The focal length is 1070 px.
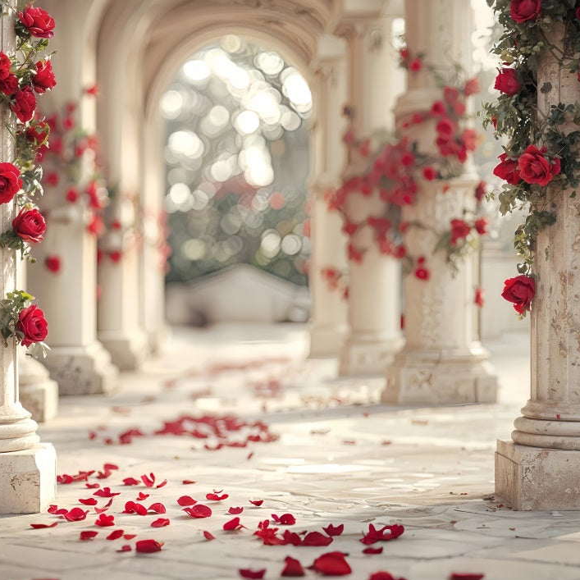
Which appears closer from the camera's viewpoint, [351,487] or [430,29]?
[351,487]

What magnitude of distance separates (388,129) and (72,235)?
3914 millimetres

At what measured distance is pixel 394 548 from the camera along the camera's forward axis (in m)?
3.82

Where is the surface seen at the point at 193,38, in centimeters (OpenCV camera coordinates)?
(-168, -437, 1857)

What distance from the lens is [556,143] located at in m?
4.62

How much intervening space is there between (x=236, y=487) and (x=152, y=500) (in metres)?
0.52

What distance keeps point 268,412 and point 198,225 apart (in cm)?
2336

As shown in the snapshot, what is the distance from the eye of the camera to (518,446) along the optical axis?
4.68 m

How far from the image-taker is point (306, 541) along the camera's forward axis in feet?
12.6

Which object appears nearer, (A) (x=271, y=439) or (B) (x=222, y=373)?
(A) (x=271, y=439)

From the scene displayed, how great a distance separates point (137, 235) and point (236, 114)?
66.9ft

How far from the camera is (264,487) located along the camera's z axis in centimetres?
522

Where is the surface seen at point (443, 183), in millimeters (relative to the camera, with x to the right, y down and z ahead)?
(1317, -917, 9270)

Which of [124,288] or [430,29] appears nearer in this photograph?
[430,29]

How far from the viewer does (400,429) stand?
299 inches

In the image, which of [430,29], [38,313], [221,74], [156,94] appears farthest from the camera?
[221,74]

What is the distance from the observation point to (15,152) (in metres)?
4.78

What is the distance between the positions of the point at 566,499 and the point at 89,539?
1978 mm

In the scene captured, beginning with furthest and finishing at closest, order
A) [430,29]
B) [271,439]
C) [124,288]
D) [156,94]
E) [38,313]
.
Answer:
[156,94] → [124,288] → [430,29] → [271,439] → [38,313]

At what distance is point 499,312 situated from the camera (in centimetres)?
1300

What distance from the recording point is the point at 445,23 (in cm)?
926

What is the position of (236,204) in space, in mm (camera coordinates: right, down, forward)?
(-1581, -2530, 31769)

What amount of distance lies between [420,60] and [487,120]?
4502mm
